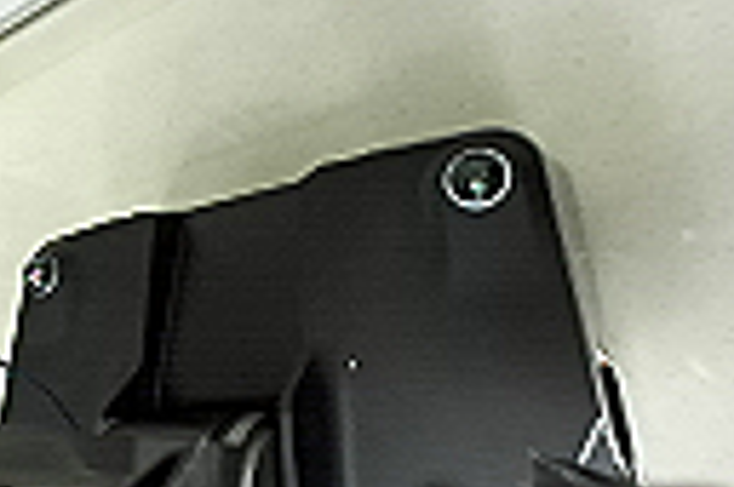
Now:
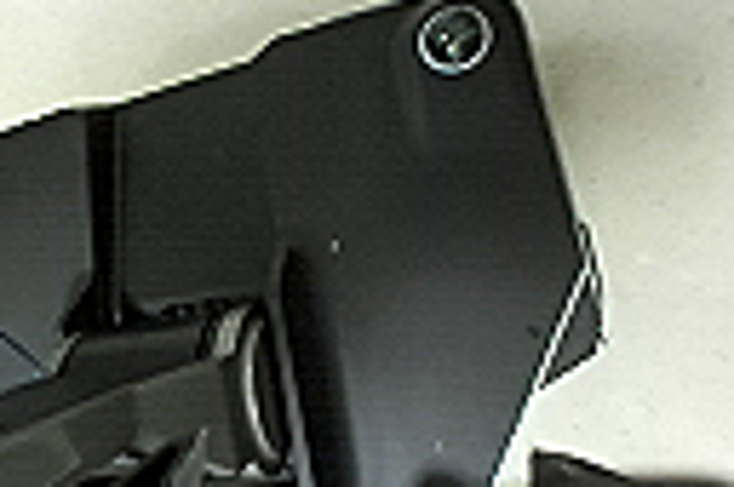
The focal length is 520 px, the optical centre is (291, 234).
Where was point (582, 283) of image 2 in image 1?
[598, 430]
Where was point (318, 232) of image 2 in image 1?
[338, 350]
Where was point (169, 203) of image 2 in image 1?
[216, 304]
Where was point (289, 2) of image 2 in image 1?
[354, 126]
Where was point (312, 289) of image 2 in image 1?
[328, 404]
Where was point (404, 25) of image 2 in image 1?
[431, 163]
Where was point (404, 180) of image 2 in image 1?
[423, 306]
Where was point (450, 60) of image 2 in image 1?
[472, 196]
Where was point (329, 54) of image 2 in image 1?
[364, 184]
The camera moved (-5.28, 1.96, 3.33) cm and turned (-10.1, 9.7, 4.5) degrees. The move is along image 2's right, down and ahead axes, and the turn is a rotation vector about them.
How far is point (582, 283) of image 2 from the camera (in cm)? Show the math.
Match in image 1: (598, 430)
Lens distortion: small
Corrected for the turn = (598, 430) rotated by (10.1, -9.7, -4.5) degrees = (488, 302)
Disparity in x = 488 − 582 = -94 px
Pixels from centre = 488 − 291 = 197 px
Depth = (focal length × move right − pixels from centre × move ahead) / disparity = (520 × (-5.28) − 197 × 3.33) / (-94) = (-2745.6 − 656.01) / (-94) = -3401.61 / (-94) = 36.2 cm
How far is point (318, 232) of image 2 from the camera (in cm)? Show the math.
Match in image 1: (338, 350)
Lens distortion: small
Corrected for the turn = (338, 350) rotated by (10.1, -9.7, -4.5) degrees = (255, 256)
Disparity in x = 255 − 318 = -63 px
Pixels from centre = 255 − 291 = -36 px
Depth = (focal length × move right − pixels from centre × move ahead) / disparity = (520 × (-5.28) − (-36) × 3.33) / (-63) = (-2745.6 − (-119.88)) / (-63) = -2625.72 / (-63) = 41.7 cm
